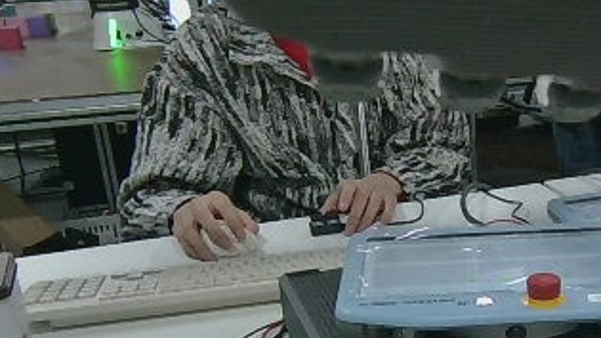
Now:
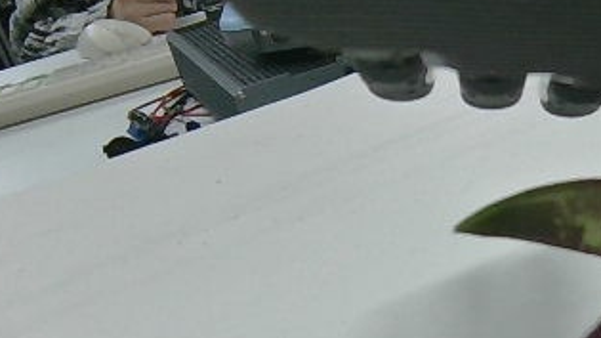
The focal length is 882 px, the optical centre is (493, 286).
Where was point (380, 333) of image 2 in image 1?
out of view
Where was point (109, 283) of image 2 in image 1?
out of view
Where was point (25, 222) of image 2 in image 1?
out of view
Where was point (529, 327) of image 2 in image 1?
out of view
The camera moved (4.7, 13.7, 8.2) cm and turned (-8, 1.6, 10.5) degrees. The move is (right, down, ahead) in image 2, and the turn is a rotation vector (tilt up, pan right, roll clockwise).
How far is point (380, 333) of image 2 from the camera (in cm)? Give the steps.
Match in image 1: out of view, so can't triangulate
Depth by eye ~ 30.1 cm
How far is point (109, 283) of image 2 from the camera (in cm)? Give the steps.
Match in image 1: out of view, so can't triangulate
Depth by eye ~ 36.5 cm
